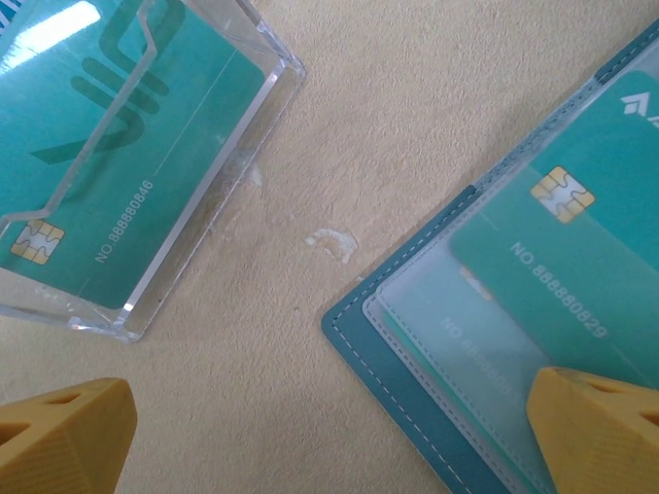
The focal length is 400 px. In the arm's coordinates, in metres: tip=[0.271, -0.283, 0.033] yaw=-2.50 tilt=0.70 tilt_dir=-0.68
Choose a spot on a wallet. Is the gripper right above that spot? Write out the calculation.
Wallet: at (412, 382)
Where the gripper would land: (342, 381)
Error right in the image ~ 0.019 m
Error up in the image ~ 0.001 m
Image right, in the arm's axes = (cos(yaw), sin(yaw)) = (cos(-2.50), sin(-2.50)) = (-0.801, -0.598)
Image up, in the arm's axes = (-sin(yaw), cos(yaw)) = (0.598, -0.801)
Move = error right * image right + error up * image up = 0.019 * (-0.801, -0.598) + 0.001 * (0.598, -0.801) = (-0.015, -0.012) m
Goal = tip + move = (0.271, -0.283) + (-0.015, -0.012) = (0.256, -0.295) m
Distance to move = sqrt((-0.015)**2 + (-0.012)**2) = 0.019 m
Lined up (within 0.02 m)? 0.019 < 0.02, so yes
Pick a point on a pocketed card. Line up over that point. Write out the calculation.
Pocketed card: at (577, 258)
Where the gripper would land: (342, 381)
Error right in the image ~ 0.060 m
Error up in the image ~ 0.032 m
Image right, in the arm's axes = (cos(yaw), sin(yaw)) = (cos(-2.50), sin(-2.50)) = (-0.801, -0.598)
Image up, in the arm's axes = (-sin(yaw), cos(yaw)) = (0.598, -0.801)
Move = error right * image right + error up * image up = 0.060 * (-0.801, -0.598) + 0.032 * (0.598, -0.801) = (-0.029, -0.062) m
Goal = tip + move = (0.271, -0.283) + (-0.029, -0.062) = (0.242, -0.345) m
Distance to move = sqrt((-0.029)**2 + (-0.062)**2) = 0.068 m
Lined up before moving (within 0.02 m)? 0.068 >= 0.02, so no
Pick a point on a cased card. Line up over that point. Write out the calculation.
Cased card: at (114, 135)
Where the gripper would land: (342, 381)
Error right in the image ~ -0.057 m
Error up in the image ~ 0.065 m
Image right, in the arm's axes = (cos(yaw), sin(yaw)) = (cos(-2.50), sin(-2.50)) = (-0.801, -0.598)
Image up, in the arm's axes = (-sin(yaw), cos(yaw)) = (0.598, -0.801)
Move = error right * image right + error up * image up = -0.057 * (-0.801, -0.598) + 0.065 * (0.598, -0.801) = (0.085, -0.018) m
Goal = tip + move = (0.271, -0.283) + (0.085, -0.018) = (0.356, -0.301) m
Distance to move = sqrt(0.085**2 + (-0.018)**2) = 0.087 m
Lined up before moving (within 0.02 m)? 0.087 >= 0.02, so no
